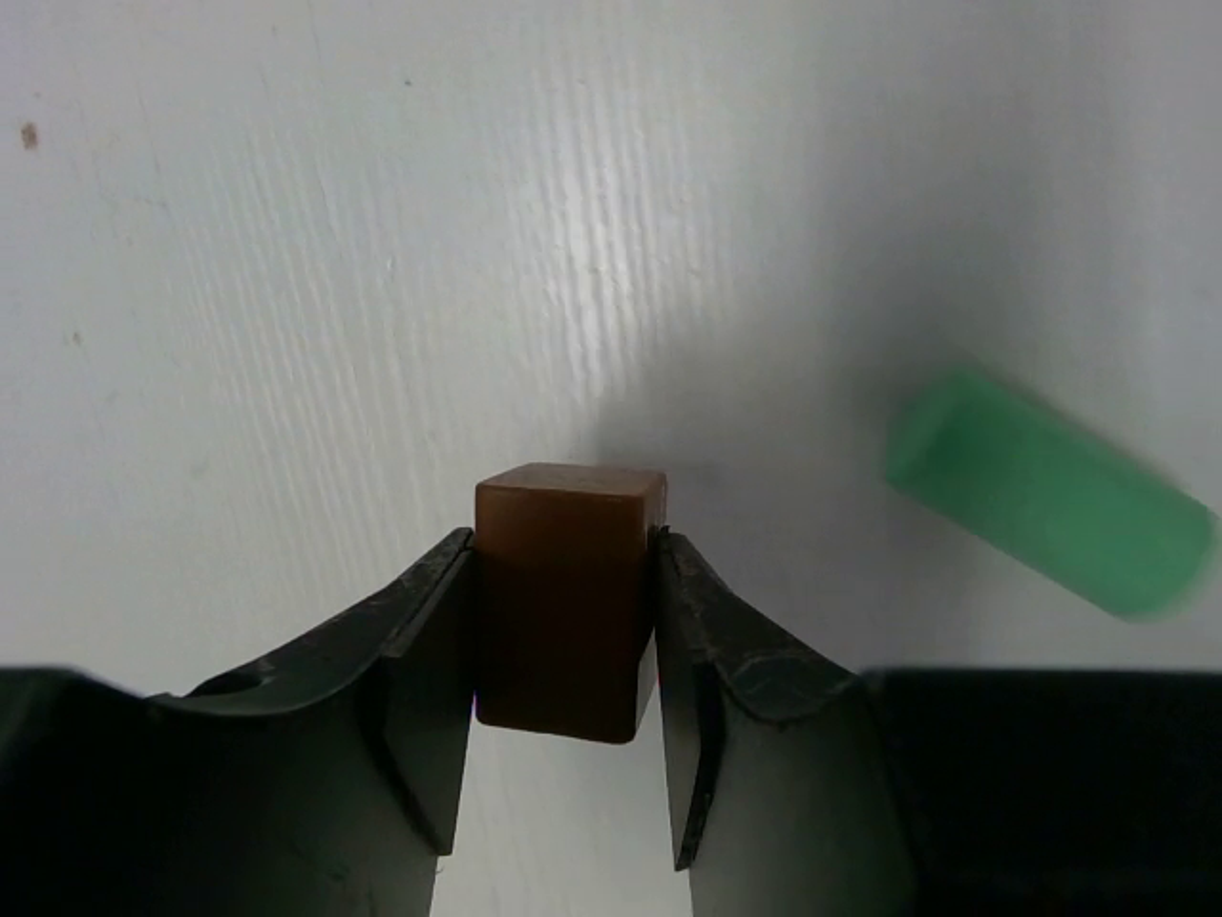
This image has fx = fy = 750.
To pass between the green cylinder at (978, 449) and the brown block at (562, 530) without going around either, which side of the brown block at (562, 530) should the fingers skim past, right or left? Right.
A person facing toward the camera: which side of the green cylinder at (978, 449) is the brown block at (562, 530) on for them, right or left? Right.
